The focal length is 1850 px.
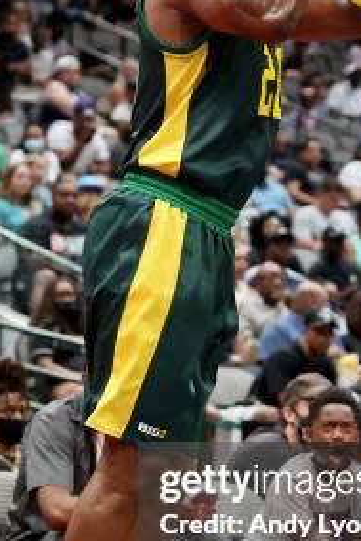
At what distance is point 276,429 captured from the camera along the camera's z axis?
27.9 ft

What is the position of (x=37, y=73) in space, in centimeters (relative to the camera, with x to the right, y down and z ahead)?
(-132, -182, 1720)

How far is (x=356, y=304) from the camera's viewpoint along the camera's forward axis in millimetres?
11474

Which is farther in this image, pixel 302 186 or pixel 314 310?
pixel 302 186

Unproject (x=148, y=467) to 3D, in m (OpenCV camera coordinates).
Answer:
(-0.08, 0.48, 4.47)

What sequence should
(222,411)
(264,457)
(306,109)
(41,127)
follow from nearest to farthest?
(264,457)
(222,411)
(41,127)
(306,109)

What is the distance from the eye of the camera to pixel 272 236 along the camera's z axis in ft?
43.3

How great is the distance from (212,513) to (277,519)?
2.21ft

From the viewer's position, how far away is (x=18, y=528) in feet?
24.1

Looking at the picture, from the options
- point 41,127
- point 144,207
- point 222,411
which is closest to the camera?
point 144,207

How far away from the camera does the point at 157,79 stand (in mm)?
4410

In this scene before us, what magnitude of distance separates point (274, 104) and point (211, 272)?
45 cm

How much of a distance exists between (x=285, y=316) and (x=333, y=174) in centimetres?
614

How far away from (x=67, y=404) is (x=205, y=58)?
314 centimetres

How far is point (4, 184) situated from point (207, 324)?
875 cm

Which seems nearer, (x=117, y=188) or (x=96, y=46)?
(x=117, y=188)

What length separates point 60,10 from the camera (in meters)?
19.4

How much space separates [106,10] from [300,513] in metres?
14.0

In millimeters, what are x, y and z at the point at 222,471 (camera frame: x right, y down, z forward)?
(160, 767, 7064)

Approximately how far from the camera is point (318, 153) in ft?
55.8

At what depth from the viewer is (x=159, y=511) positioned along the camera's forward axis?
15.9 feet

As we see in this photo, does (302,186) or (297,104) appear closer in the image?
(302,186)

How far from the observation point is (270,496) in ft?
25.5
